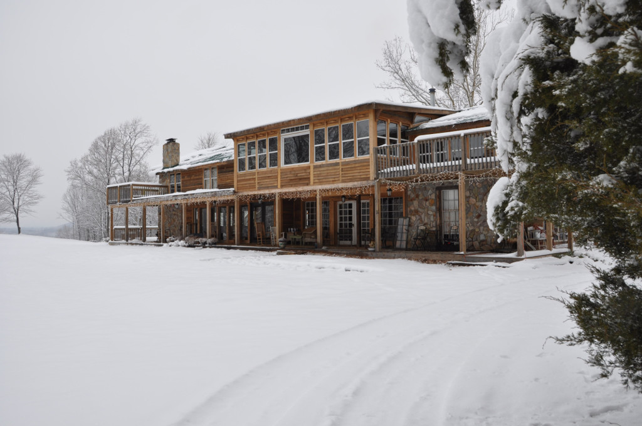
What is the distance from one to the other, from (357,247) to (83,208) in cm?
3667

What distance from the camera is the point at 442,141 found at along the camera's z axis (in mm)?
14062

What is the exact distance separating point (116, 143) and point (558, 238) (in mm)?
34733

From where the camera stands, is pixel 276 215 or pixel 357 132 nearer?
pixel 357 132

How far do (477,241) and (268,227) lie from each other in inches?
415

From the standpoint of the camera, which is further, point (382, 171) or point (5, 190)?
point (5, 190)

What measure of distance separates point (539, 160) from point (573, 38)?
30.3 inches

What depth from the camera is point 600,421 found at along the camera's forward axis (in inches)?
119

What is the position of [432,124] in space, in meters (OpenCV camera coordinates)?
(4.09, -3.22, 16.09)

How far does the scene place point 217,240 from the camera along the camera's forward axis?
912 inches

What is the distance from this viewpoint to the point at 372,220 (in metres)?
17.6

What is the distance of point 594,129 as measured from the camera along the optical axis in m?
2.54

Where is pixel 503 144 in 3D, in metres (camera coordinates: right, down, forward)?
(1.41, -0.53, 3.42)

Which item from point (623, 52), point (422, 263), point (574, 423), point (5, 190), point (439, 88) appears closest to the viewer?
point (623, 52)

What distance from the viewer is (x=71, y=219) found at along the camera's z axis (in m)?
49.2

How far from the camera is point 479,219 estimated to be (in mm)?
14781

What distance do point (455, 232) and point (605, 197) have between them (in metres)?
13.3

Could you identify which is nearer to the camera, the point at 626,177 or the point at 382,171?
the point at 626,177

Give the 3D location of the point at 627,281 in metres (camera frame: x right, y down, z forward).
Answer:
(5.52, 1.23, 7.92)

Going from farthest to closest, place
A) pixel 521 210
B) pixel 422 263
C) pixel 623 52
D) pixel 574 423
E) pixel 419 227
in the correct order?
pixel 419 227 > pixel 422 263 > pixel 521 210 > pixel 574 423 > pixel 623 52

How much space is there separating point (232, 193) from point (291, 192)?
3390 millimetres

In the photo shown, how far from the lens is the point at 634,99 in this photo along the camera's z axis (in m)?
2.29

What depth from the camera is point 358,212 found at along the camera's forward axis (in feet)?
59.7
